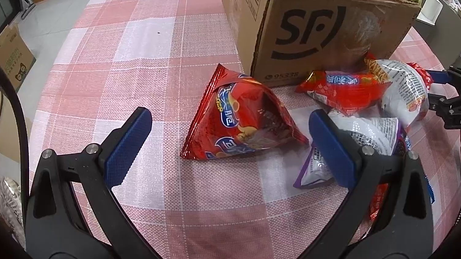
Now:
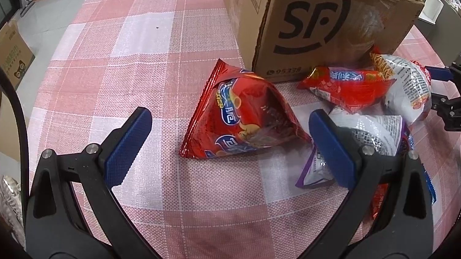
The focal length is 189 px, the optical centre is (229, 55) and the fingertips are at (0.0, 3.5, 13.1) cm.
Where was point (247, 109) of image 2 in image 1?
[245, 112]
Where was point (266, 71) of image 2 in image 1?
[265, 76]
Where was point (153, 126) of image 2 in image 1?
[155, 128]
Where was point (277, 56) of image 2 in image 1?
[274, 61]
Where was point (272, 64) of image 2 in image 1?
[270, 69]
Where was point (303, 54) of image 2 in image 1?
[300, 59]
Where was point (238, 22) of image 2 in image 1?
[237, 28]
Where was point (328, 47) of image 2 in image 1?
[325, 52]
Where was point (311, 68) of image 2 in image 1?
[308, 73]
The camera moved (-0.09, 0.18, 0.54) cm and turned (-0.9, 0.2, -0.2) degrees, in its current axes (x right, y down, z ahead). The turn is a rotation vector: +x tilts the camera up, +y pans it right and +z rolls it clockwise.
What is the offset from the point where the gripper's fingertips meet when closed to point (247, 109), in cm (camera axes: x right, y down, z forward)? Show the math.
Same point in image 1: (245, 112)
Lens distortion: small
With the camera's turn undone = (245, 112) rotated by (0.9, -0.2, 0.2) degrees = (244, 109)
Parallax in x = 244 - 247 = -3 px, too small to triangulate
Estimated depth ~ 9.2 cm
Right of the camera = (x - centre x) * depth / focal length = (247 - 229) * 9.2 / 189 = 0.9 cm
Down from the camera = (y - centre y) * depth / focal length = (109 - 55) * 9.2 / 189 = 2.6 cm
Offset = (right, down, depth) - fingertips = (0.9, 2.6, 9.2) - (0.0, 3.5, 13.1) = (0.9, -0.9, -3.9) cm
Between the fingers? maybe
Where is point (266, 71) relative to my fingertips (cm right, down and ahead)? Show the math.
Same point in image 1: (265, 76)
Lens distortion: small
With the camera's turn undone = (265, 76) rotated by (0.9, -0.2, 0.2) degrees = (264, 73)
Parallax in x = 264 - 266 = -2 px, too small to triangulate
Estimated depth ~ 15.1 cm
Right of the camera = (x - centre x) * depth / focal length = (266 - 229) * 15.1 / 189 = 3.0 cm
Down from the camera = (y - centre y) * depth / focal length = (71 - 55) * 15.1 / 189 = 1.3 cm
Offset = (right, down, depth) - fingertips = (3.0, 1.3, 15.1) - (0.0, 3.5, 13.1) = (3.0, -2.2, 2.0) cm
Between the fingers? no
